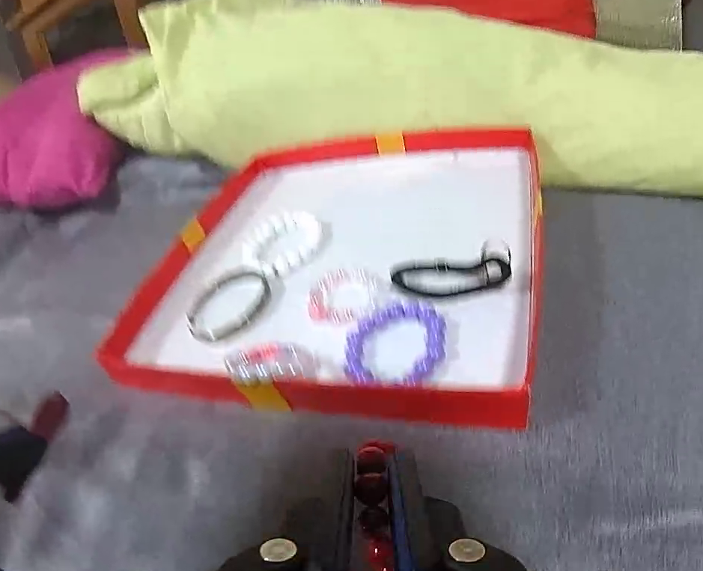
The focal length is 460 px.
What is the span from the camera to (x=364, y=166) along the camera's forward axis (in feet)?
1.35

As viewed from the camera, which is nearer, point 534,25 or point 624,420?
point 624,420

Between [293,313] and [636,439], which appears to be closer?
[636,439]

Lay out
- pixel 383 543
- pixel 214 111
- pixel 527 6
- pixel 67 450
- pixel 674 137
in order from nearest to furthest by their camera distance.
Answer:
pixel 383 543 → pixel 67 450 → pixel 674 137 → pixel 214 111 → pixel 527 6

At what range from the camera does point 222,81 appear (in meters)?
0.42

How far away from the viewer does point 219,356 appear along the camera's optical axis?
272 millimetres

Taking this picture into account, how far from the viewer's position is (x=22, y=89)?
58.8 cm

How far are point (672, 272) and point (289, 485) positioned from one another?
0.867ft

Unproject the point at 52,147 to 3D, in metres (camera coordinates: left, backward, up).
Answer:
(0.406, -0.516, 0.201)

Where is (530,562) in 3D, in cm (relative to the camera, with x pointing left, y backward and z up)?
(-6.7, -14.0, -10.2)

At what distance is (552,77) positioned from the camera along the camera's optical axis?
1.102 ft

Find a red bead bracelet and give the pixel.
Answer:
[374, 488]

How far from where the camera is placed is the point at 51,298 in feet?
1.31

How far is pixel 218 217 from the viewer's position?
0.40 meters

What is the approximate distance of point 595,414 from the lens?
18.4 cm

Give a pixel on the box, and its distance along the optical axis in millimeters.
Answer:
(358, 398), 201 millimeters

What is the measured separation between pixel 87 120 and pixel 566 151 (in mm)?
577

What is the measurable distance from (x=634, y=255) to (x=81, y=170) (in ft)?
2.00

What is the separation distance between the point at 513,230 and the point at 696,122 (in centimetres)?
20.2
